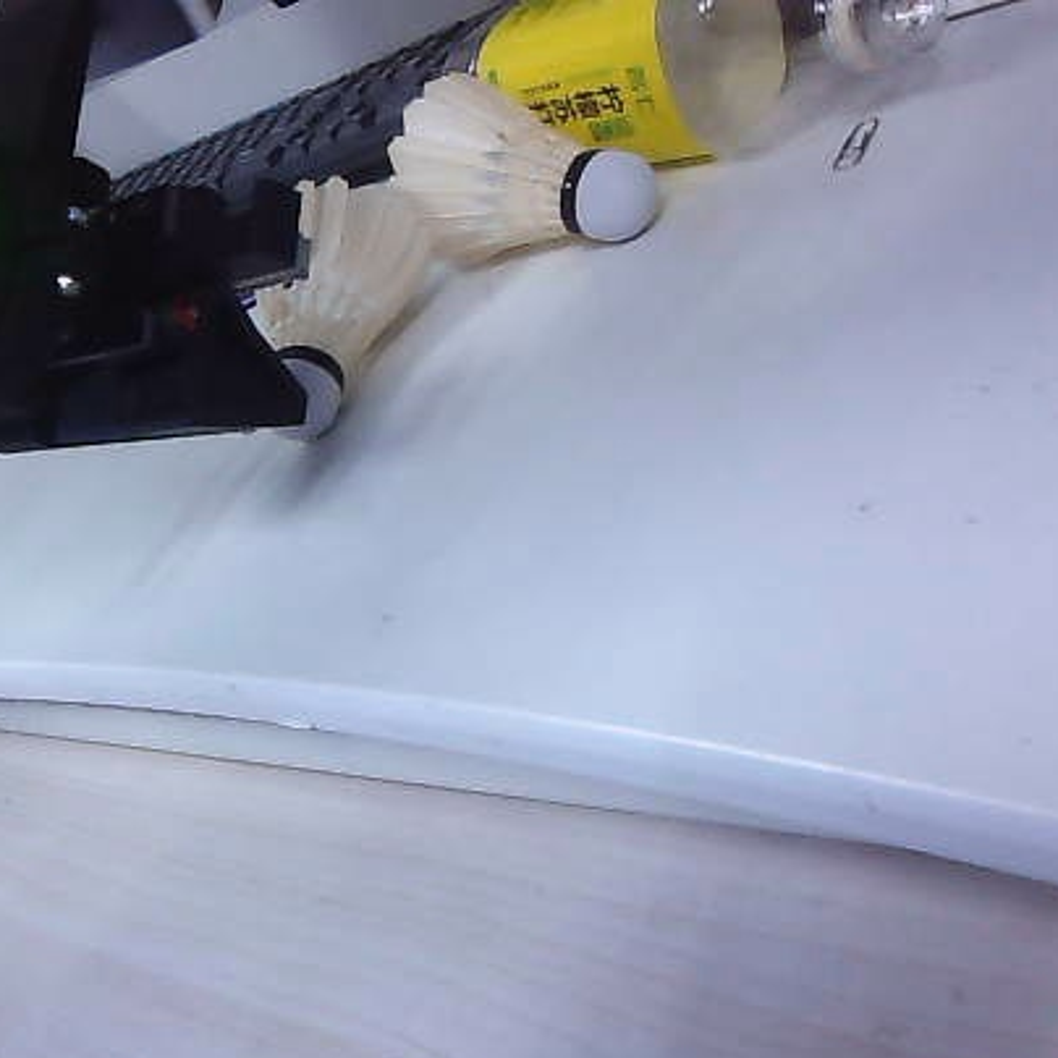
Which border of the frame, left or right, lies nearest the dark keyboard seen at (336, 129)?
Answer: left
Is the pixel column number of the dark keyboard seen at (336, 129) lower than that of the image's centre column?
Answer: yes
